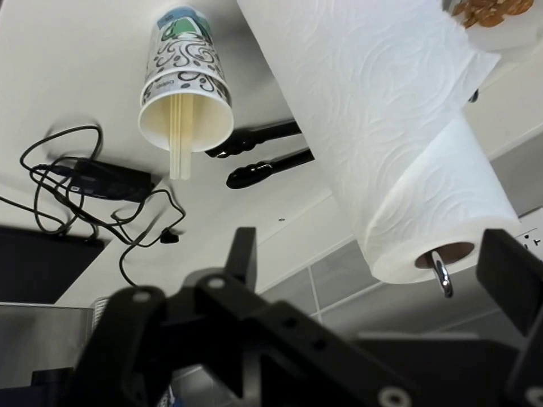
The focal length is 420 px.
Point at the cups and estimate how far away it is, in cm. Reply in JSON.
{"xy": [184, 68], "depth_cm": 37.3}
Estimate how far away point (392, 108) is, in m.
0.267
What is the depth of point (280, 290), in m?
0.941
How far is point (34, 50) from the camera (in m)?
0.453
